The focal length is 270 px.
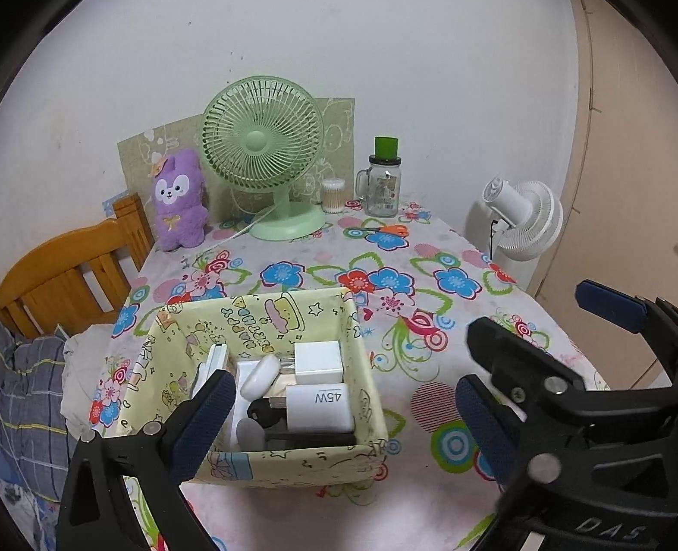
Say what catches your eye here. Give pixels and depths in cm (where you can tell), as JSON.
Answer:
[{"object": "earbud case", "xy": [261, 373], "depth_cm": 23.5}, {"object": "floral tablecloth", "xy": [427, 262], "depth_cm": 45.5}, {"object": "glass jar", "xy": [382, 187]}, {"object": "yellow paper box", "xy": [298, 463], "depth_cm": 12.1}]

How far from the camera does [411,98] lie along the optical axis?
58.7cm

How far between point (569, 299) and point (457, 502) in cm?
131.3

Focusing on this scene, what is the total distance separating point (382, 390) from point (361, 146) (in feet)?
1.968

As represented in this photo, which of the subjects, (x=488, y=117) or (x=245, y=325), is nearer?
(x=245, y=325)

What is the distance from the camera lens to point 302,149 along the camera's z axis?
0.409 m

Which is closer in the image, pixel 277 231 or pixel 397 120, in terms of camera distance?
pixel 277 231

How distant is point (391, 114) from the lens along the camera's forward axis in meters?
0.607

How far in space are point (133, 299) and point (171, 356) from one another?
281 millimetres

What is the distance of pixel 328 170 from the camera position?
0.658 meters

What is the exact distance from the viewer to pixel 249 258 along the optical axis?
1.580ft

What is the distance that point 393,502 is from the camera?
0.163 m

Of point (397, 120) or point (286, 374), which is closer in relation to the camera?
point (286, 374)

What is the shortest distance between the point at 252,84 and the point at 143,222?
441 mm

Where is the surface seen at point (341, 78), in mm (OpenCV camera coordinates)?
(4, -485, 520)

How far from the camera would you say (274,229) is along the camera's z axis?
1.739ft

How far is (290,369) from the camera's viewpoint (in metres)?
0.265

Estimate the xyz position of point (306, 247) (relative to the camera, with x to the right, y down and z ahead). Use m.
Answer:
(-0.063, -0.054, 0.507)
